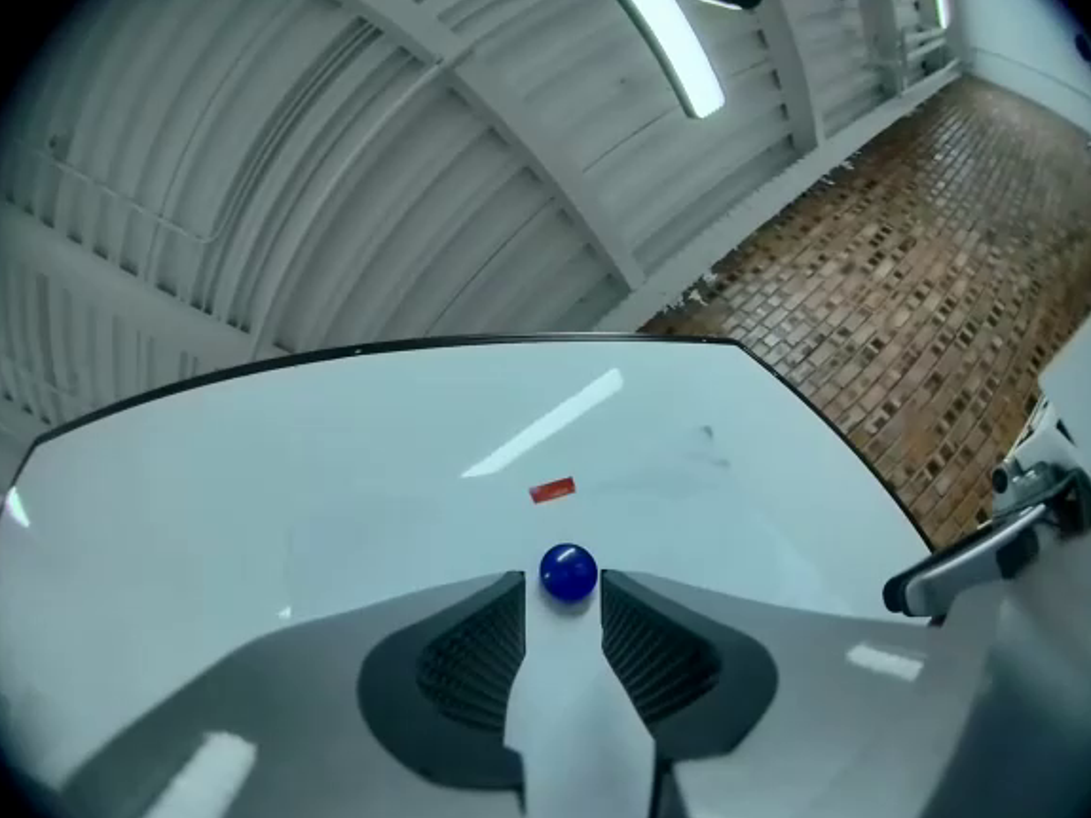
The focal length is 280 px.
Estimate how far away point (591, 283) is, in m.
1.556
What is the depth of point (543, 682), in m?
0.098
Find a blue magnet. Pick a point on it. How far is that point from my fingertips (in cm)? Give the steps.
Where the fingertips would meet: pixel (585, 563), depth ~ 11.0 cm
Blue magnet: pixel (570, 572), depth ~ 12.7 cm
Ahead = object depth - fingertip depth = 12.7 - 11.0 = 1.7 cm
Right of the fingertips ~ -0.6 cm
Down from the fingertips ~ 1.3 cm
Distance = sqrt(ahead**2 + right**2 + down**2) = sqrt(1.7**2 + (-0.6)**2 + 1.3**2) = 2.2 cm
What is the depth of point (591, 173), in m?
1.092
